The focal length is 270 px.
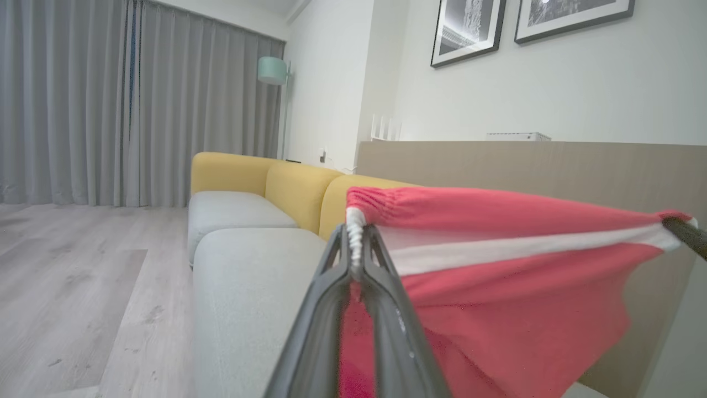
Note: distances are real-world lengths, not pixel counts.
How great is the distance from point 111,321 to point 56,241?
117.6 cm

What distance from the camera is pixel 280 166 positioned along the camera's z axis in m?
2.257

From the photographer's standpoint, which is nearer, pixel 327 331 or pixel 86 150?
pixel 327 331

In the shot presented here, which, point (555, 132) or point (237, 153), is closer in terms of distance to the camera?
point (555, 132)

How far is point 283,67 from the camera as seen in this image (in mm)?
2721

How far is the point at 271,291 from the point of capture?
0.726 meters

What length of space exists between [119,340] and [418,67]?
2.019 meters

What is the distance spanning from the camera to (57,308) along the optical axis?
1043mm

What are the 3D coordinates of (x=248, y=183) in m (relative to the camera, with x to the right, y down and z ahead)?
(-0.946, -0.253, 2.414)

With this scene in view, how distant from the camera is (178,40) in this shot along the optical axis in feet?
8.676

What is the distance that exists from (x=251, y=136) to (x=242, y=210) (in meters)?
1.857

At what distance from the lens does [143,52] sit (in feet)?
8.275

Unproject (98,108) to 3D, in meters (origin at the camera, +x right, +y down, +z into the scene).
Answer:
(-2.409, -0.983, 2.435)

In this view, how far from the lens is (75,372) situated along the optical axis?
0.774 metres

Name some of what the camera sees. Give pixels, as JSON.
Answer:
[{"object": "taut garment", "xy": [496, 299]}]

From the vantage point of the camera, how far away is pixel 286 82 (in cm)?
307.1

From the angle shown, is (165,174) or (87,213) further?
(165,174)

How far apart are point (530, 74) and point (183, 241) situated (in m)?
2.323
